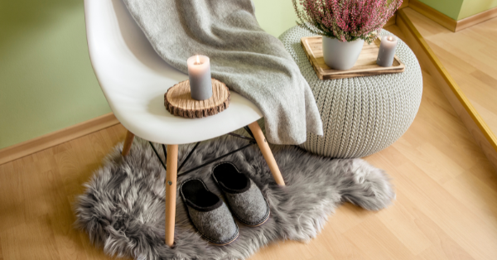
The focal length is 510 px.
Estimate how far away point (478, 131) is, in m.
1.857
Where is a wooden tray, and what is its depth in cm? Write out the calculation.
Pixel: (358, 68)
Edge pixels: (306, 54), (404, 68)
Span in the image = sqrt((404 - 306)^2 + (68 - 54)^2) = 99 px
Real span ≈ 32.6 cm
Distance from the camera = focal length * real span / span in the image = 510 * 32.6 / 99 = 167.9 cm
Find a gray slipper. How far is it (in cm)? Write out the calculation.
Pixel: (209, 213)
Edge pixels: (185, 180), (230, 242)
Span in the image = sqrt((230 - 185)^2 + (242 - 180)^2) = 77 px
Real span ≈ 22.9 cm
Distance from the camera = focal length * real span / span in the image = 510 * 22.9 / 77 = 151.7 cm
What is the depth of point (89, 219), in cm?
158.0
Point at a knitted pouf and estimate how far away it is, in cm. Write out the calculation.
Pixel: (359, 104)
Edge pixels: (279, 38), (413, 116)
Span in the image = sqrt((413 - 279)^2 + (116 - 38)^2) = 155 px
Real span ≈ 49.6 cm
Distance from the camera = focal length * real span / span in the image = 510 * 49.6 / 155 = 163.2 cm
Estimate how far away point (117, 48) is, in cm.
153.9
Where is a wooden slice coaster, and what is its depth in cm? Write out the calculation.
Pixel: (193, 106)
Edge pixels: (164, 102), (230, 98)
Span in the image = sqrt((230 - 164)^2 + (102 - 98)^2) = 66 px
Real span ≈ 17.7 cm
Distance from the camera = focal length * real span / span in the image = 510 * 17.7 / 66 = 136.8 cm
